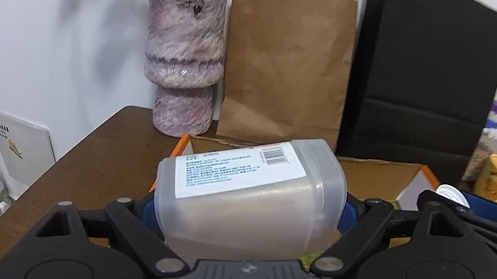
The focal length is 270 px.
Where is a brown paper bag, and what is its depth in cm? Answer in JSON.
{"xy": [288, 66], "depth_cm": 42.0}
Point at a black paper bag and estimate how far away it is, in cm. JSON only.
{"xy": [423, 66], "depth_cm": 34.0}
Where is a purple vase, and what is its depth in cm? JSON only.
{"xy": [184, 66], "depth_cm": 38.8}
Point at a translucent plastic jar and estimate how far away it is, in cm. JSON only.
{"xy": [250, 196], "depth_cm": 9.8}
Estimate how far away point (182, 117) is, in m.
0.437
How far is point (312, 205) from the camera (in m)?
0.102
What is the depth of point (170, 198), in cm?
9.8
